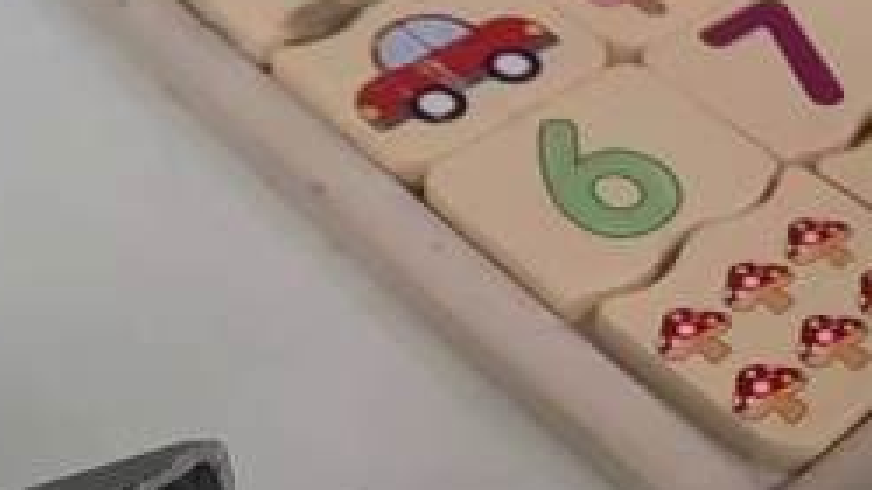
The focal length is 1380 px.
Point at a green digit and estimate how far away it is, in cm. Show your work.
Location: (569, 176)
Opposite edges: (542, 159), (670, 215)
Apparent size = √((670 − 542)² + (215 − 159)²) = 140 px
Real size ≈ 1.7 cm
Distance from the camera = focal length × real size ÷ apparent size = 1380 × 1.7 ÷ 140 = 16.8 cm
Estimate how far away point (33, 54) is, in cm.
17.2
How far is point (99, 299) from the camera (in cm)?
14.7
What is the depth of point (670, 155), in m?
0.165
